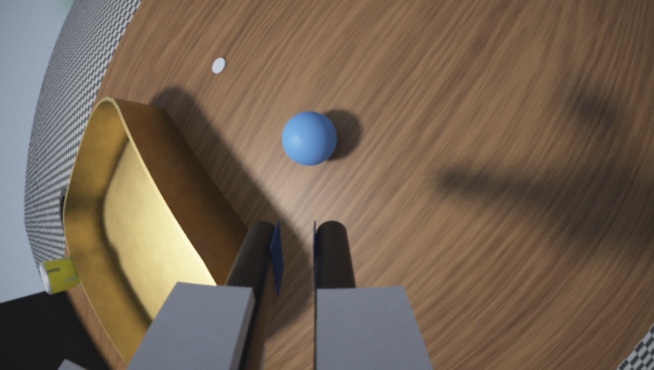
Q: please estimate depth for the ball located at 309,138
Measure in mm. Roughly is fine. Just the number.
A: 191
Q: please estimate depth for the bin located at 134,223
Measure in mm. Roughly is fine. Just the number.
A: 324
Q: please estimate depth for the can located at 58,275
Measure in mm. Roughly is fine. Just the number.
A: 265
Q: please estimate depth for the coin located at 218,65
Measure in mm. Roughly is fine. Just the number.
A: 264
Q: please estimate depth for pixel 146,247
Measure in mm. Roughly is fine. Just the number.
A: 317
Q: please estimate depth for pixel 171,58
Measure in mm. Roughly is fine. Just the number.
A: 293
